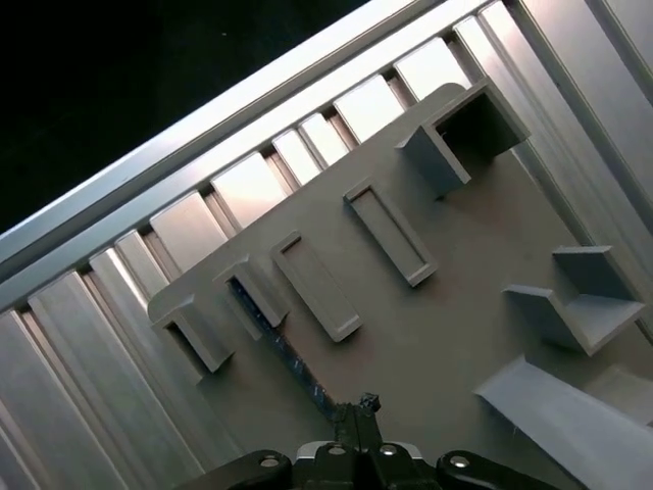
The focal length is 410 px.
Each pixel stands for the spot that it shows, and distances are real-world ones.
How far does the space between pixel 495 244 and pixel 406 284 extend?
5.2 centimetres

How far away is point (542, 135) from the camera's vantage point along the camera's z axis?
221 millimetres

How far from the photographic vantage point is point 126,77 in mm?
1016

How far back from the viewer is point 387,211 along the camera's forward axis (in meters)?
0.203

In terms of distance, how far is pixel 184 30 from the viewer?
40.23 inches

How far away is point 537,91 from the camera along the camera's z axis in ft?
0.725

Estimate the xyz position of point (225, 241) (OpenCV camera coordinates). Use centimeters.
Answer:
(-5.3, -0.5, 21.7)

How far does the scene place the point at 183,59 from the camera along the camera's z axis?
1017 millimetres

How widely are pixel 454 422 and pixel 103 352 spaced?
191mm

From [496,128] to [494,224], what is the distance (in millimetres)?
51

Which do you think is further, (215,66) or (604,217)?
(215,66)

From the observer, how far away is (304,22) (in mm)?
1018

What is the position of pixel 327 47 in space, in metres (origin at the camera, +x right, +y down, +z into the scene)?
(0.001, -0.110, 0.218)

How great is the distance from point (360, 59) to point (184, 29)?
999 mm

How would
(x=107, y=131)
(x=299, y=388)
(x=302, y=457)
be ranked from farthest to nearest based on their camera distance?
(x=107, y=131), (x=299, y=388), (x=302, y=457)

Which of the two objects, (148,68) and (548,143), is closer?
(548,143)

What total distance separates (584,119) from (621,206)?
0.052 metres

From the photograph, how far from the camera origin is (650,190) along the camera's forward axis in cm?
22.1

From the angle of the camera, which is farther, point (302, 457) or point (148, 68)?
point (148, 68)

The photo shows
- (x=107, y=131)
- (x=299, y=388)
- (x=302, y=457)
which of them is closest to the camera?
(x=302, y=457)

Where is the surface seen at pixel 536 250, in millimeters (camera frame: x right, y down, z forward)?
(112, 0, 213)

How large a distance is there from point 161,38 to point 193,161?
1.004 meters

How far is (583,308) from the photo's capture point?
20.1 centimetres
